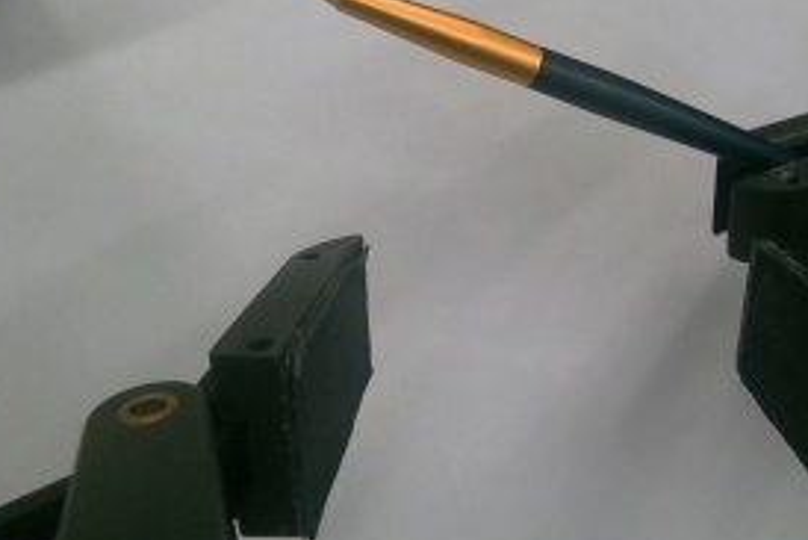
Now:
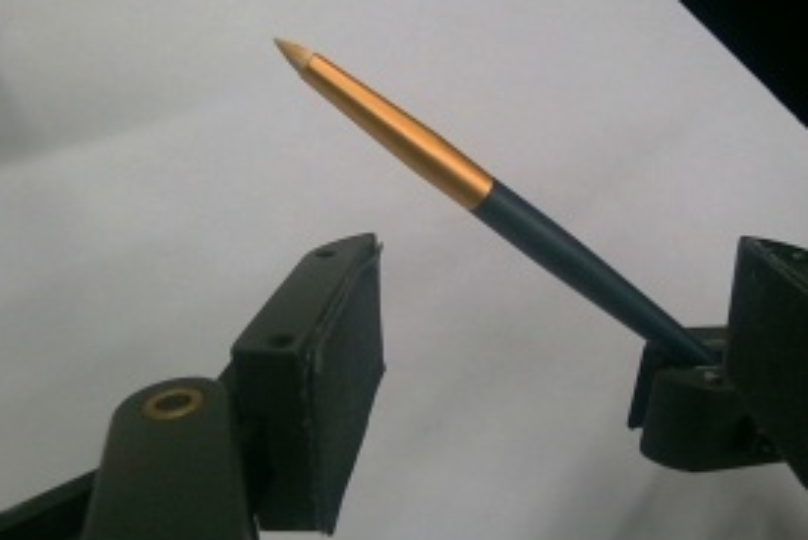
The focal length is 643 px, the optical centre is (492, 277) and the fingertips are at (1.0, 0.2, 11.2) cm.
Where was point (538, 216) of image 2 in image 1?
[594, 73]
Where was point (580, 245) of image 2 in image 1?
[647, 84]
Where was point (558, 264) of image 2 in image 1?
[622, 110]
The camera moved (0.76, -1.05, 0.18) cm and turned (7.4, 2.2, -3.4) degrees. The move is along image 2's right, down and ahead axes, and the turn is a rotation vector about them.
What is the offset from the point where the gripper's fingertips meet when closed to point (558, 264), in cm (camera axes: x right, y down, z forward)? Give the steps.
Match in image 1: (622, 110)
Lens distortion: small
Corrected for the turn = (622, 110) rotated by (-7.4, -2.2, 3.4) degrees = (601, 204)
Shift in y = 204 - 264 = -60 px
Pixels from centre = 204 - 277 = -73 px
Depth = (focal length * move down - pixels from centre * move ahead) / shift = (643 * (-1.05) - (-73) * 0.18) / (-60) = (-675.15 - (-13.14)) / (-60) = -662.01 / (-60) = 11.0 cm
Right of the camera = (x - centre x) * depth / focal length = (558 - 492) * 11.0 / 643 = 1.1 cm
Down from the camera = (y - centre y) * depth / focal length = (264 - 277) * 11.0 / 643 = -0.2 cm
Offset = (right, down, depth) - fingertips = (1.1, -0.2, 11.0) - (1.0, 0.2, 11.2) = (0.1, -0.4, -0.2) cm
Would the fingertips close on that exact spot? yes
